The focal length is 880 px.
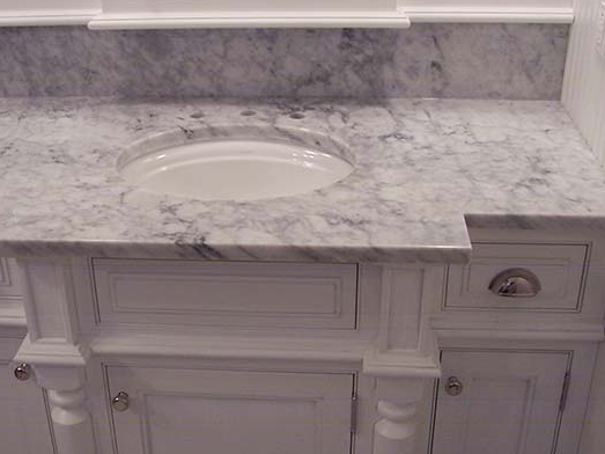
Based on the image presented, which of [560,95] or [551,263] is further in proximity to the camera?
[560,95]

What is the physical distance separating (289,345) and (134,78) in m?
0.68

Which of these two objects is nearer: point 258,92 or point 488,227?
point 488,227

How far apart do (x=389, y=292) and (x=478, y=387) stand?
1.03ft

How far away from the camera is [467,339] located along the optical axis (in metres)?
1.38

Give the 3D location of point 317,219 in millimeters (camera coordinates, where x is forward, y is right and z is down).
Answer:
(1209, 20, -10)

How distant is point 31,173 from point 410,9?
29.0 inches

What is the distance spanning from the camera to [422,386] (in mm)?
1307

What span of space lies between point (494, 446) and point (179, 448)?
53 centimetres

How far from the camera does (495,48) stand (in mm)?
1650

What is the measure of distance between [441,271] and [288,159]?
376 mm

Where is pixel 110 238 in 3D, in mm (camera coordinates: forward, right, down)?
(1162, -256, 15)

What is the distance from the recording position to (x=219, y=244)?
3.78 feet

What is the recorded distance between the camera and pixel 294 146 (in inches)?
61.8

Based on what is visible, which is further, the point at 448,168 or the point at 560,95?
the point at 560,95

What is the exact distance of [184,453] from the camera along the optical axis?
143 cm

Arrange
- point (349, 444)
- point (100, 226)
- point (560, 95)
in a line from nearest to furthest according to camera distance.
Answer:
point (100, 226)
point (349, 444)
point (560, 95)

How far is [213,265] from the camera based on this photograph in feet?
4.07

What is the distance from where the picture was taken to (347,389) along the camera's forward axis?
135 centimetres

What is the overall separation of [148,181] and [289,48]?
1.25 ft

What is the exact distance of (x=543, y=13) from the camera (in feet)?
5.28

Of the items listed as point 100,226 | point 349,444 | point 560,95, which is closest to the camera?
point 100,226

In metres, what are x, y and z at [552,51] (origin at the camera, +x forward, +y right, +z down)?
(1.64, 0.45, -0.32)
